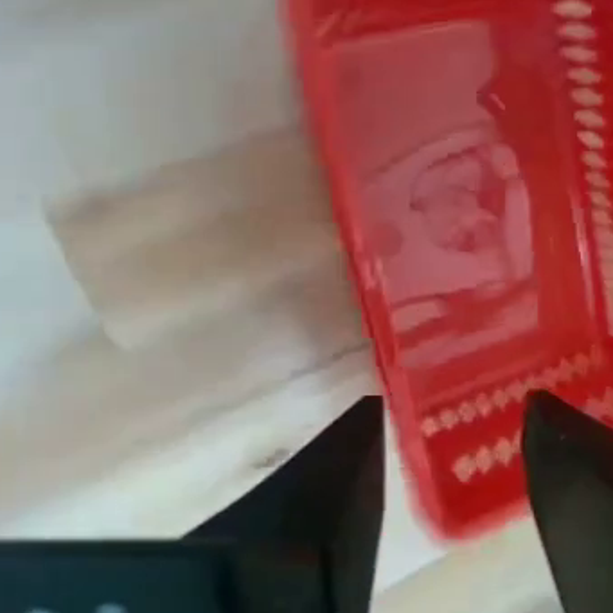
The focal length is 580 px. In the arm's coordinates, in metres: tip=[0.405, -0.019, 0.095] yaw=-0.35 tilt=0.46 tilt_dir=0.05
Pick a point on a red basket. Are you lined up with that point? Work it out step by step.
Red basket: at (520, 121)
Going straight down, the gripper lands at: (300, 321)
Gap right in the picture ≈ 0.075 m
Gap up in the picture ≈ 0.069 m
Picture right, in the arm's axes = (cos(yaw), sin(yaw)) = (cos(-0.35), sin(-0.35)) = (0.939, -0.343)
Picture up, in the arm's axes = (-sin(yaw), cos(yaw)) = (0.343, 0.939)
Move = gap right × picture right + gap up × picture up = 0.075 × (0.939, -0.343) + 0.069 × (0.343, 0.939) = (0.094, 0.039) m
Goal = tip + move = (0.405, -0.019) + (0.094, 0.039) = (0.499, 0.020) m
Distance to move = √(0.094² + 0.039²) = 0.102 m
Lined up (within 0.02 m)? 0.102 ≥ 0.02, so no
